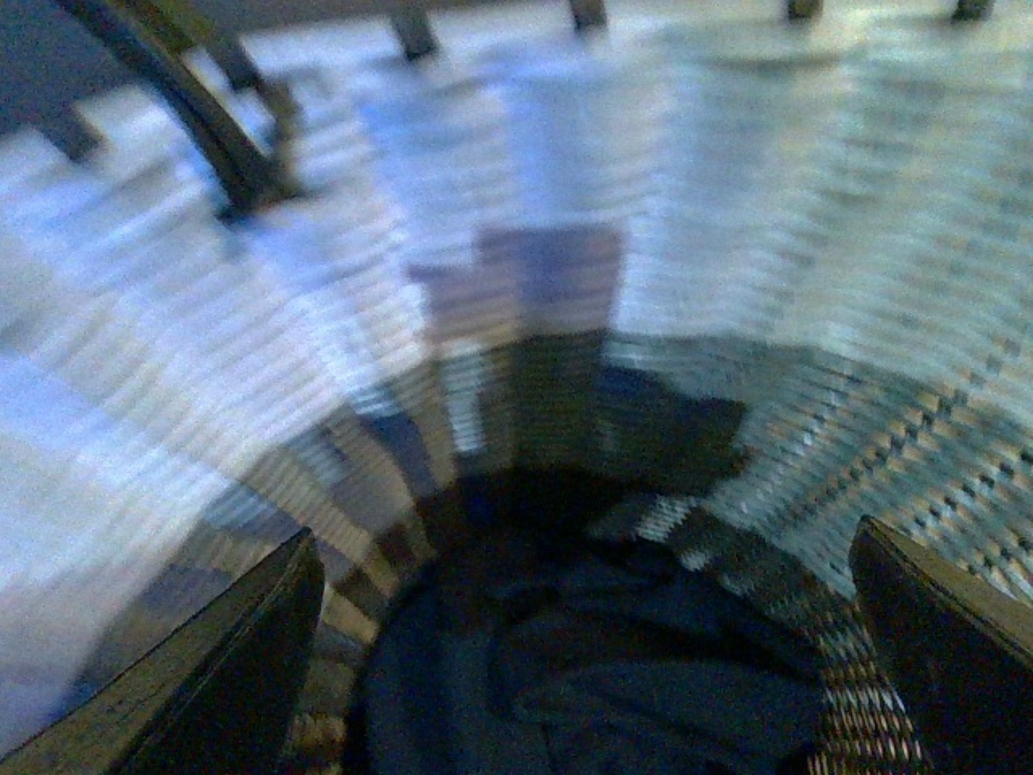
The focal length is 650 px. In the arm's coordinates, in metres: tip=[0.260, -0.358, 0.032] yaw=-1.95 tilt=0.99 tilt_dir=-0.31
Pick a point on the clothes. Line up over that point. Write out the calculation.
Clothes: at (596, 678)
Going straight down, the gripper lands at: (576, 660)
Gap right in the image ~ 0.010 m
Gap up in the image ~ -0.009 m
Image right, in the arm's axes = (cos(yaw), sin(yaw)) = (cos(-1.95), sin(-1.95)) = (-0.370, -0.929)
Image up, in the arm's axes = (-sin(yaw), cos(yaw)) = (0.929, -0.370)
Move = gap right * image right + gap up * image up = 0.010 * (-0.370, -0.929) + (-0.009) * (0.929, -0.370) = (-0.012, -0.006) m
Goal = tip + move = (0.260, -0.358) + (-0.012, -0.006) = (0.248, -0.364) m
Distance to move = sqrt((-0.012)**2 + (-0.006)**2) = 0.013 m
Lined up already (within 0.02 m)? 0.013 < 0.02, so yes
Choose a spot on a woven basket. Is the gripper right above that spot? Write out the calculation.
Woven basket: at (777, 325)
Going straight down, the gripper lands at: (576, 660)
Gap right in the image ~ 0.084 m
Gap up in the image ~ 0.115 m
Image right, in the arm's axes = (cos(yaw), sin(yaw)) = (cos(-1.95), sin(-1.95)) = (-0.370, -0.929)
Image up, in the arm's axes = (-sin(yaw), cos(yaw)) = (0.929, -0.370)
Move = gap right * image right + gap up * image up = 0.084 * (-0.370, -0.929) + 0.115 * (0.929, -0.370) = (0.076, -0.121) m
Goal = tip + move = (0.260, -0.358) + (0.076, -0.121) = (0.336, -0.479) m
Distance to move = sqrt(0.076**2 + (-0.121)**2) = 0.143 m
Lined up (within 0.02 m)? 0.143 >= 0.02, so no
